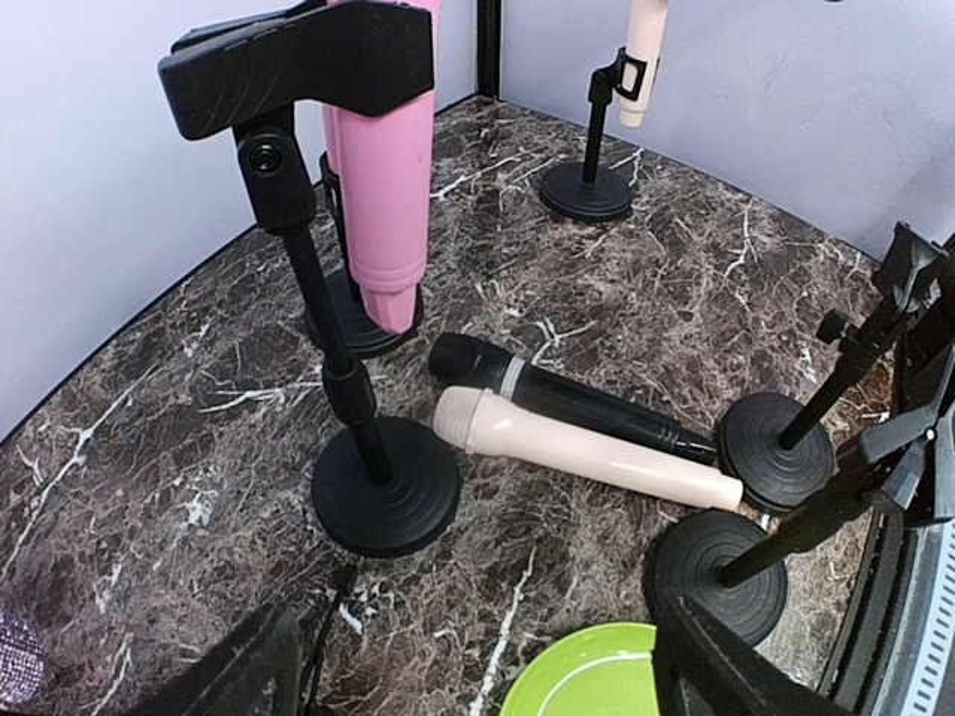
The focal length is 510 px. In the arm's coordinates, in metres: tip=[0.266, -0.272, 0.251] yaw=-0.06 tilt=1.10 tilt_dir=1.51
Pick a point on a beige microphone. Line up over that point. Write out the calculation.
Beige microphone: at (482, 424)
Where the gripper would land: (475, 686)
Gap right in the picture ≈ 0.006 m
Gap up in the picture ≈ 0.170 m
Picture right, in the arm's axes = (cos(yaw), sin(yaw)) = (cos(-0.06), sin(-0.06)) = (0.998, -0.060)
Picture up, in the arm's axes = (-sin(yaw), cos(yaw)) = (0.060, 0.998)
Move = gap right × picture right + gap up × picture up = 0.006 × (0.998, -0.060) + 0.170 × (0.060, 0.998) = (0.016, 0.169) m
New position = tip + move = (0.266, -0.272) + (0.016, 0.169) = (0.282, -0.103) m
Length of the move = √(0.016² + 0.169²) = 0.170 m
Lined up before moving (within 0.02 m)? 0.170 ≥ 0.02, so no
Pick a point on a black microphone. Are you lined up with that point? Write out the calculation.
Black microphone: at (469, 361)
Where the gripper would land: (475, 686)
Gap right in the picture ≈ -0.003 m
Gap up in the picture ≈ 0.227 m
Picture right, in the arm's axes = (cos(yaw), sin(yaw)) = (cos(-0.06), sin(-0.06)) = (0.998, -0.060)
Picture up, in the arm's axes = (-sin(yaw), cos(yaw)) = (0.060, 0.998)
Move = gap right × picture right + gap up × picture up = -0.003 × (0.998, -0.060) + 0.227 × (0.060, 0.998) = (0.011, 0.227) m
New position = tip + move = (0.266, -0.272) + (0.011, 0.227) = (0.277, -0.045) m
Length of the move = √(0.011² + 0.227²) = 0.227 m
Lined up (within 0.02 m)? 0.227 ≥ 0.02, so no
